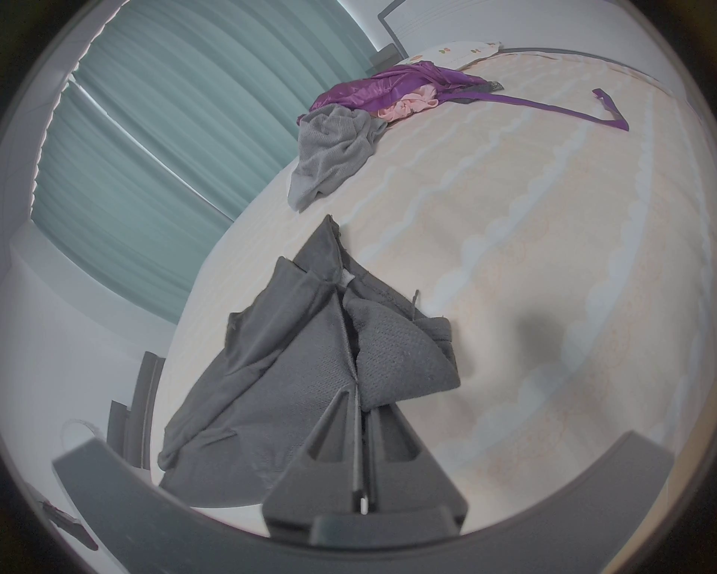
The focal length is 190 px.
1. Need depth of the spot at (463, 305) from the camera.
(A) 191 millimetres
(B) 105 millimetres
(B) 105 millimetres
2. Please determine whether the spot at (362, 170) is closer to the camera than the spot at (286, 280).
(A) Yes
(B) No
(B) No
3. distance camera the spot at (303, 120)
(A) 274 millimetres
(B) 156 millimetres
(A) 274 millimetres
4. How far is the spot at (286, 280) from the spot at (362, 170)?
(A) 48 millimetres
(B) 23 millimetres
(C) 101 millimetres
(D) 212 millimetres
(D) 212 millimetres
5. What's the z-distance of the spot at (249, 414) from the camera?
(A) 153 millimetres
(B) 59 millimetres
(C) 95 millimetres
(A) 153 millimetres
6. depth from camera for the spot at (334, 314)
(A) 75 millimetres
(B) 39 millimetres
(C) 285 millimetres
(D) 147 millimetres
(D) 147 millimetres
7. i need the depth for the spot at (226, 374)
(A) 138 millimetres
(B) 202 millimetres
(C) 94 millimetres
(B) 202 millimetres
